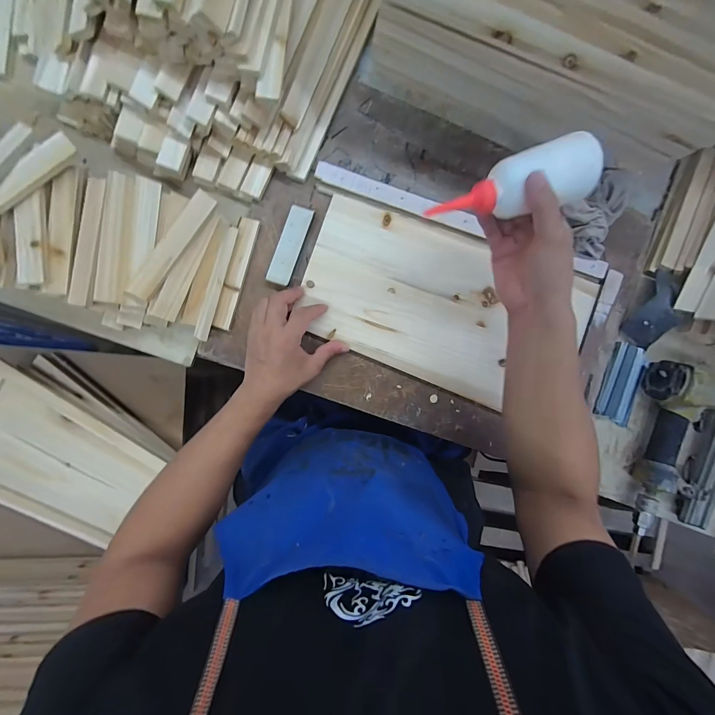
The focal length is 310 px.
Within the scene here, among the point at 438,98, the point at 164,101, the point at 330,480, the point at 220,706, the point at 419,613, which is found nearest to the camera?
the point at 220,706

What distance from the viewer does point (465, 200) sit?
315 mm

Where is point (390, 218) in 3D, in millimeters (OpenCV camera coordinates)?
(48, -201, 456)

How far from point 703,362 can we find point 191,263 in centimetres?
80.1

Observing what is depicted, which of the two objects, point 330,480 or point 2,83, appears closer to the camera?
point 330,480

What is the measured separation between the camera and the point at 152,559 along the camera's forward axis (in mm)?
316

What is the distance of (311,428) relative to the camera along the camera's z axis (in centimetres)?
54.4

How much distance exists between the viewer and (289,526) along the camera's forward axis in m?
0.303

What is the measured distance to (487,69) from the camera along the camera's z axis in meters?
0.434

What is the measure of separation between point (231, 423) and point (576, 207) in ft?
1.768

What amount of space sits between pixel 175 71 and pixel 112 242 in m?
0.220

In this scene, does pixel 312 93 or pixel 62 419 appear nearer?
pixel 312 93

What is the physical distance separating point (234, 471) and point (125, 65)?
1.683 ft

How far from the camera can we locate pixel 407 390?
0.473 meters

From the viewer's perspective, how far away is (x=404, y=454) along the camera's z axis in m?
0.472

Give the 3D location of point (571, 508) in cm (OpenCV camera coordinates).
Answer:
(22.8, 16.1, 33.6)

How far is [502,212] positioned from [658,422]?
438 mm

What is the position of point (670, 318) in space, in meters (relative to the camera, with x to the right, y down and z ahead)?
(0.486, -0.061, 0.489)

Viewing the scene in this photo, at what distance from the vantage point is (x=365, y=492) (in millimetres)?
327

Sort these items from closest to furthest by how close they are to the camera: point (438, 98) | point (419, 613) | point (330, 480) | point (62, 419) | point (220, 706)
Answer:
point (220, 706), point (419, 613), point (330, 480), point (438, 98), point (62, 419)

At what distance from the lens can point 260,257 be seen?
1.478ft

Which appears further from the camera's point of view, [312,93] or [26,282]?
[312,93]

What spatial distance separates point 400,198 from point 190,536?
50.2 centimetres
